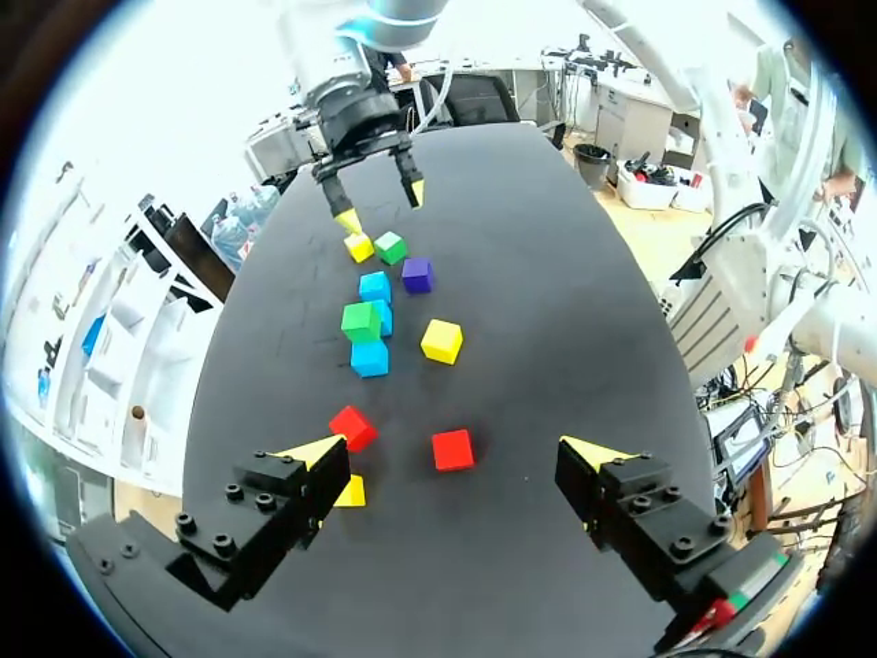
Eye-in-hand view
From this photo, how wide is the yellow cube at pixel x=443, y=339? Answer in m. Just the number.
0.036
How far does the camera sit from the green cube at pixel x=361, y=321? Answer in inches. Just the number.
10.5
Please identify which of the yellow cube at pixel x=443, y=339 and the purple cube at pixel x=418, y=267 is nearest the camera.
yellow cube
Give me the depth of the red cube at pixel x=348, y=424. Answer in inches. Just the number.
9.7
